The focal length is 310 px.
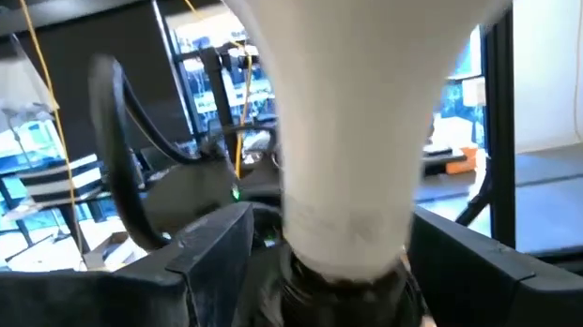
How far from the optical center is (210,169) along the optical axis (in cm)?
21.5

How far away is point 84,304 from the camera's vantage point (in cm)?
3.7

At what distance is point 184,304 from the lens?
61mm

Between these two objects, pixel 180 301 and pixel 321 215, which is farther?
pixel 321 215

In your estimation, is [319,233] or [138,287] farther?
[319,233]

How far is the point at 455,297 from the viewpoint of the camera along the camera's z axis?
7.4 centimetres

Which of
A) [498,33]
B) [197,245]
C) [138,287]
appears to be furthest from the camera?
[498,33]

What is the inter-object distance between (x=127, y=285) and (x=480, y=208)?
72.1cm

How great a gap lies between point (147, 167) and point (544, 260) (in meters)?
2.328

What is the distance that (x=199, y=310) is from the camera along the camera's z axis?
6.8 cm

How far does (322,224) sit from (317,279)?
0.020m

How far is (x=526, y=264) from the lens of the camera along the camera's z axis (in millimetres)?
62

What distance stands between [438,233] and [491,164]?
0.647 metres

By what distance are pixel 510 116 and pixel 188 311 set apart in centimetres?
69.1

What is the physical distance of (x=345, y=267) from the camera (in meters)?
0.092

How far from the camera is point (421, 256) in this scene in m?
0.090

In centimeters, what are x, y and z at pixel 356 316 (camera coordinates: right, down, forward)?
(2.1, 4.9, 9.7)

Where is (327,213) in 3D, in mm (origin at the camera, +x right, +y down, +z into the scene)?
(10, 14, 87)

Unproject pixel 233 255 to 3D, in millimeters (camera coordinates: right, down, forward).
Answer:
(-17, 27, 89)

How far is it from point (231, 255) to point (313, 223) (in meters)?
0.025

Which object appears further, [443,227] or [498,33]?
[498,33]

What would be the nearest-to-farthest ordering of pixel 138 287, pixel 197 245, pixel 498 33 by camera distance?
pixel 138 287
pixel 197 245
pixel 498 33

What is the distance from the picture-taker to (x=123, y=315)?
4.3cm
